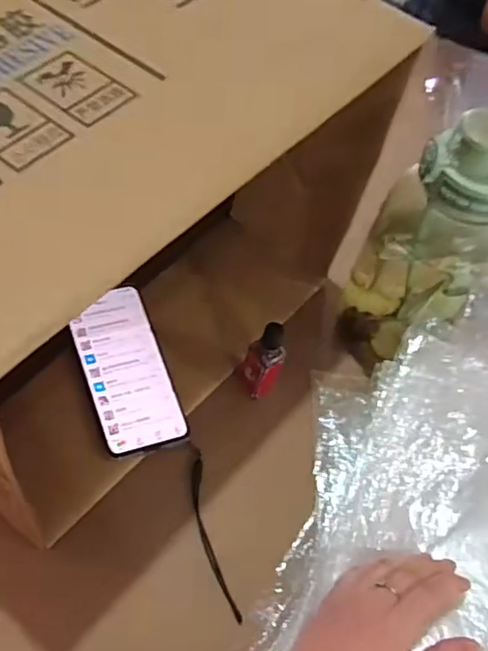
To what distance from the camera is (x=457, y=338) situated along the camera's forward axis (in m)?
0.532

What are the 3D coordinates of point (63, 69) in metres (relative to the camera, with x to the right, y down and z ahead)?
(-0.114, -0.149, 0.380)

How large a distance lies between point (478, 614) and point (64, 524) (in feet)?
1.077

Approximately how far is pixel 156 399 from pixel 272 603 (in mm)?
198

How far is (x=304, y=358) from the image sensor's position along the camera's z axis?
0.577 m

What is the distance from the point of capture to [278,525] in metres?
0.473

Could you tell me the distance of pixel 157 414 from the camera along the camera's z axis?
49.3 cm

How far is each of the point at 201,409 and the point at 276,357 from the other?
0.090 metres

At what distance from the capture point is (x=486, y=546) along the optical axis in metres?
0.459

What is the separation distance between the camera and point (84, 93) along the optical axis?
370mm

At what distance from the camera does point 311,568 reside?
1.458ft

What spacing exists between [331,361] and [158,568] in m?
0.266

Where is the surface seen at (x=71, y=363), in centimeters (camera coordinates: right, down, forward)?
(-15.5, 3.7, 49.7)

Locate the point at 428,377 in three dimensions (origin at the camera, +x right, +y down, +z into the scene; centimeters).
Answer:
(14.7, 5.0, 49.9)

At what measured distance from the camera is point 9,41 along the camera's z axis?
39.1 cm

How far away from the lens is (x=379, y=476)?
47.0 centimetres
